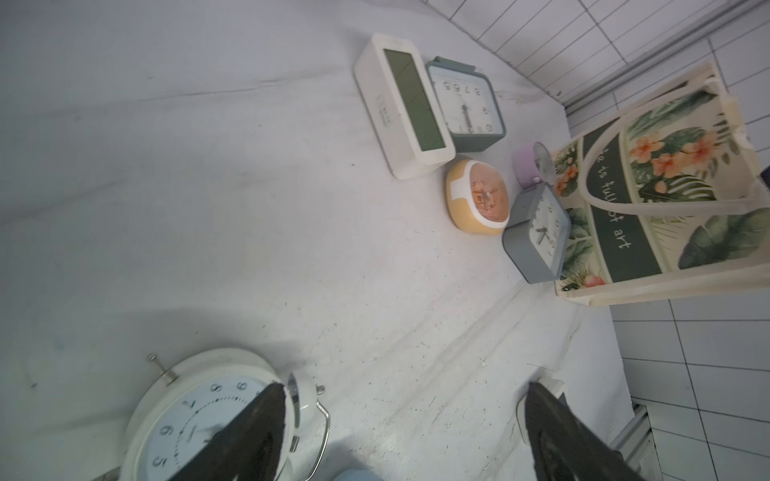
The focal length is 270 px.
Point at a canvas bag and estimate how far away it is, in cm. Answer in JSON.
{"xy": [650, 216], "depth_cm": 38.1}
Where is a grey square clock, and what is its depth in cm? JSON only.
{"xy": [537, 233], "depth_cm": 41.4}
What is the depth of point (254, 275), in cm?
21.0
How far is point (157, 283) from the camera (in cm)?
17.6
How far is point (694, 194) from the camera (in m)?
0.344
